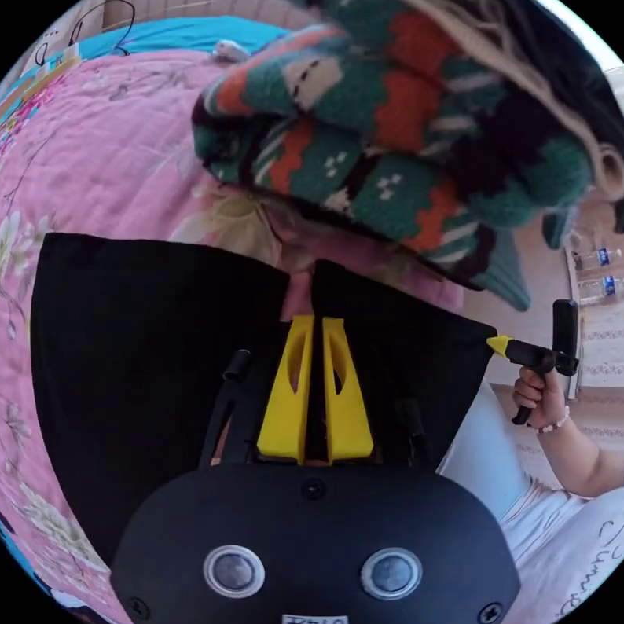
### How far away does the spot at pixel (141, 323) sit from the point where this was shot in m? Just the number.
0.127

### For this image, determine the depth of the spot at pixel (218, 313). (Unit: m) Just the number.
0.146

### What's the straight distance from the spot at pixel (141, 323) over to the spot at pixel (272, 139) in m? Just the number.
0.156

### Depth-wise, the spot at pixel (348, 128) or the spot at pixel (272, 139): which comes first?
spot at pixel (348, 128)

